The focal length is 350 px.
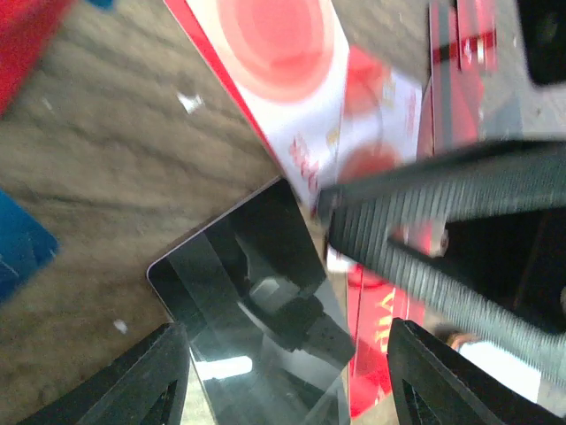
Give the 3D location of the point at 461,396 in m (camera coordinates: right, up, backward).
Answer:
(0.029, -0.030, -0.057)

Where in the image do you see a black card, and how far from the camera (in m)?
(257, 293), 0.114 m

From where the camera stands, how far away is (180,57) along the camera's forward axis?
9.3 cm

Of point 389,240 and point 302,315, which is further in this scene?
point 302,315

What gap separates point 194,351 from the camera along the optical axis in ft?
0.333

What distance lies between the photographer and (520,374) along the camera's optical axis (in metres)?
0.263

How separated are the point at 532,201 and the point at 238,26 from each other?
0.093m

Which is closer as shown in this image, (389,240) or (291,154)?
(389,240)

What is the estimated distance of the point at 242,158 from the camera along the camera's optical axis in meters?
0.107

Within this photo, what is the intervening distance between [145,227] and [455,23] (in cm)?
19.1

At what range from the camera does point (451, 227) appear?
138mm

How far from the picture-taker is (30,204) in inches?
2.92

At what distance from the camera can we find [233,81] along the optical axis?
10.3cm

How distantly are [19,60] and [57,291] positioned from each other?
49 mm

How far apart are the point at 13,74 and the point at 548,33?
15.7cm

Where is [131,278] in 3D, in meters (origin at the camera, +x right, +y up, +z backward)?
(-0.040, -0.016, -0.089)

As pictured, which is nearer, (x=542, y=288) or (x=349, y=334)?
(x=542, y=288)

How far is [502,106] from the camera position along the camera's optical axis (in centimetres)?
23.4
